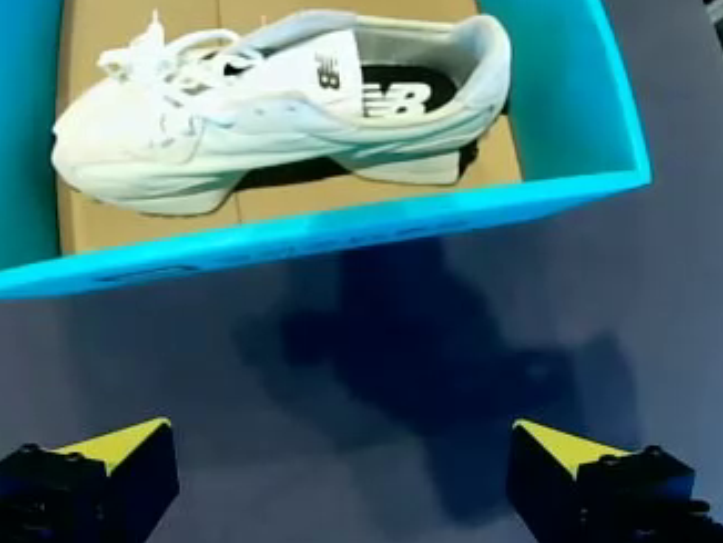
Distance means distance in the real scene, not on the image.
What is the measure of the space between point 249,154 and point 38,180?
17.8 centimetres

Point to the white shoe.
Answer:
[267, 111]

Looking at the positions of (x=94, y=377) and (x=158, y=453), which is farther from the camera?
(x=94, y=377)

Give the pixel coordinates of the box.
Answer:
[267,236]

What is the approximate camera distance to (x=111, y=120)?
0.24m

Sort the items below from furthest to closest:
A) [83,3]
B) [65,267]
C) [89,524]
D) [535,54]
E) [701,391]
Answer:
[701,391] → [83,3] → [535,54] → [65,267] → [89,524]

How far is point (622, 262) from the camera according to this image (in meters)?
0.35

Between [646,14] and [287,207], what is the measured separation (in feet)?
1.35

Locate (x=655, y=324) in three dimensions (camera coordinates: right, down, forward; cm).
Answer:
(25.7, 4.8, 34.9)

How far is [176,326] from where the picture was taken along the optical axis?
12.33 inches

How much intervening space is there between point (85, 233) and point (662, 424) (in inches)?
20.19

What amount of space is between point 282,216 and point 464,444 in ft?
0.71

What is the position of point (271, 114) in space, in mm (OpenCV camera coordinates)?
(-42, -75, 211)

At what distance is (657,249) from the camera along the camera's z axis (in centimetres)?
35.1

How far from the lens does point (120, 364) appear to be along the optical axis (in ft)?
1.01

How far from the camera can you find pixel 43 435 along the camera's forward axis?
30.0 centimetres

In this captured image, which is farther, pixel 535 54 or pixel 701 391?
pixel 701 391

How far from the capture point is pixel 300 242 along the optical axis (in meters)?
0.21

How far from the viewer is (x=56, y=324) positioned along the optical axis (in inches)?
11.96
